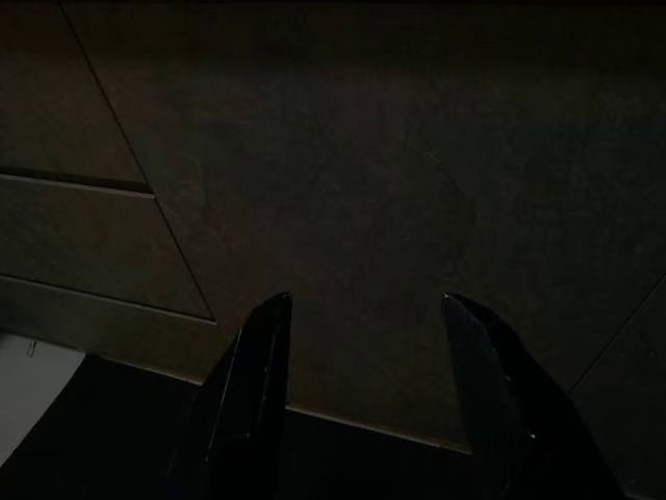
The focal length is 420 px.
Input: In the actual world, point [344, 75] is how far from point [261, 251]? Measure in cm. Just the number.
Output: 24.0
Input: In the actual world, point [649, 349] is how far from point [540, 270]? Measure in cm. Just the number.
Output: 15.8
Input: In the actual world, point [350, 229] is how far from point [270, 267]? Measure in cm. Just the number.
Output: 13.2
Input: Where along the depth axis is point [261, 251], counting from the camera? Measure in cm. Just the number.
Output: 48.3
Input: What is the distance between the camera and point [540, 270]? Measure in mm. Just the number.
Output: 385
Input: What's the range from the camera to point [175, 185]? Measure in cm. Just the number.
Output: 44.5
